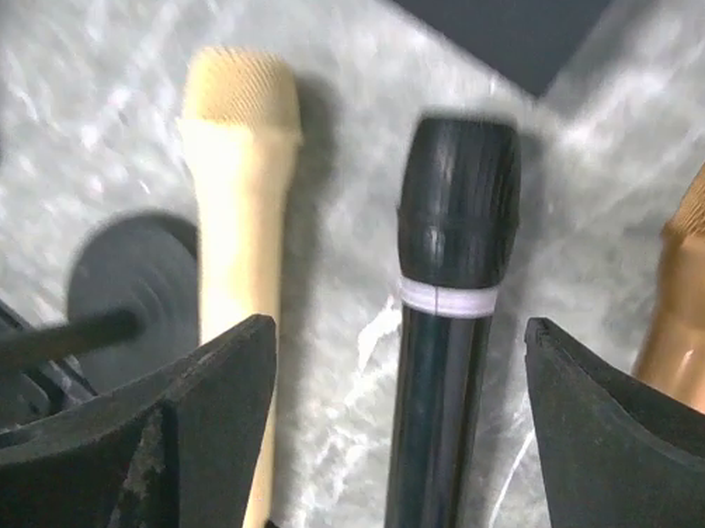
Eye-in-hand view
> Suppose a caption reads 'the black microphone near (448, 325) appears on the right side of the cream microphone near (239, 172)'. Is the caption in error?
No
> Turn this photo upside down. Is the cream microphone near (239, 172) then to the left or right of the gripper?
Right
